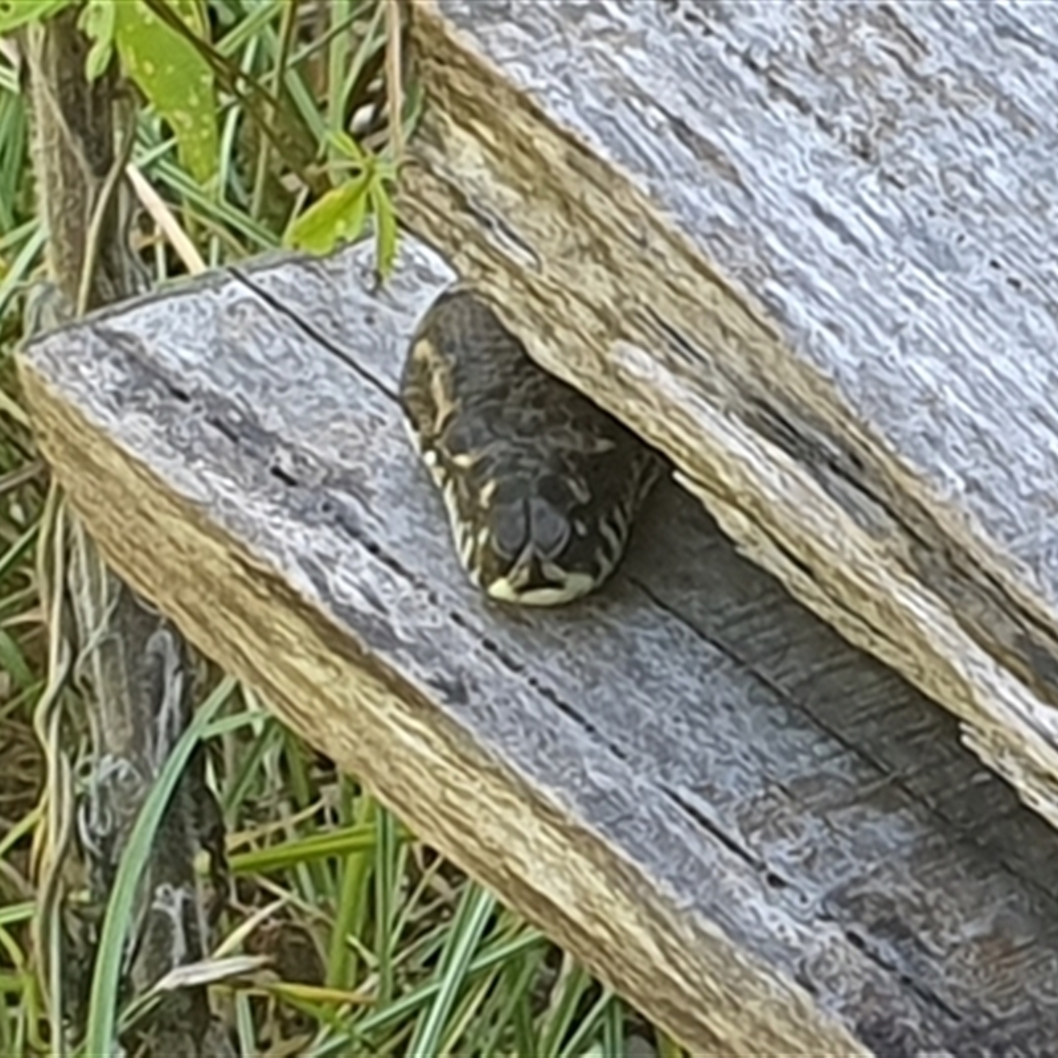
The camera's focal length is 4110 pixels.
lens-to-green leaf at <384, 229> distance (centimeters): 67.9
